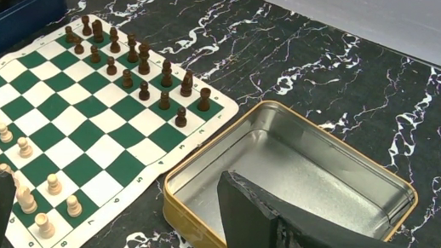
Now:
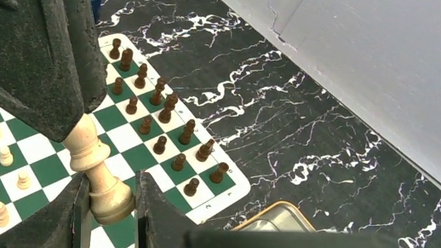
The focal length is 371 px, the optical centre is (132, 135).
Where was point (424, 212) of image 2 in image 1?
[417, 88]
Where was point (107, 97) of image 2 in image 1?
[87, 67]
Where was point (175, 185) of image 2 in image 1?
[166, 121]
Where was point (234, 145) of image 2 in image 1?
[215, 76]
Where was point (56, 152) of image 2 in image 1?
[50, 121]
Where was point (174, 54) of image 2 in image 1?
[142, 18]
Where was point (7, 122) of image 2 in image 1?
[1, 108]
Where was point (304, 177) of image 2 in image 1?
[289, 87]
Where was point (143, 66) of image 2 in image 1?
[112, 30]
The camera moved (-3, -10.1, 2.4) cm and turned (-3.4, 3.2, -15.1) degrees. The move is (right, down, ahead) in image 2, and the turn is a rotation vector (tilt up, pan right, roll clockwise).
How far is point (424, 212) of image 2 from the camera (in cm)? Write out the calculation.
In image 1: (417, 88)
Lens distortion: small
With the camera's turn undone = (417, 88) rotated by (3.4, -3.2, 15.1) degrees = (391, 139)
Parallax in y = 139 - 212 = -73 px
Pixels from centre = 139 - 135 = 4 px
Depth = (focal length * move down - pixels from centre * move ahead) / parallax = (371 * (-10.1) - 4 * 2.4) / (-73) = (-3747.1 - 9.6) / (-73) = -3756.7 / (-73) = 51.5 cm
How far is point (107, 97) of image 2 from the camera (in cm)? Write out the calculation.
In image 1: (87, 67)
Lens distortion: small
With the camera's turn undone = (87, 67) rotated by (3.4, -3.2, 15.1) degrees = (88, 31)
Parallax in y = 31 - 97 = -66 px
Pixels from centre = 31 - 135 = -104 px
Depth = (focal length * move down - pixels from centre * move ahead) / parallax = (371 * (-10.1) - (-104) * 2.4) / (-66) = (-3747.1 - (-249.6)) / (-66) = -3497.5 / (-66) = 53.0 cm
